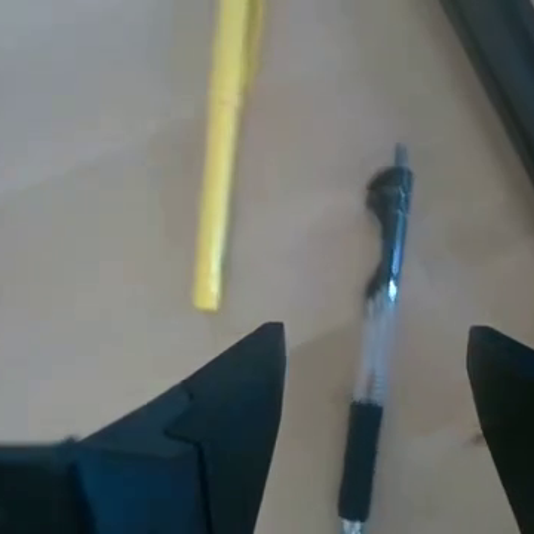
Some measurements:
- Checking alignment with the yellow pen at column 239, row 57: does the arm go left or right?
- Left.
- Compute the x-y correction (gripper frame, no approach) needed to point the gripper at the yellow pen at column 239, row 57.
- Left 1.9 inches, up 2.6 inches.
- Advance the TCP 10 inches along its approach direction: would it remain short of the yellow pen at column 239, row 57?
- Nope.
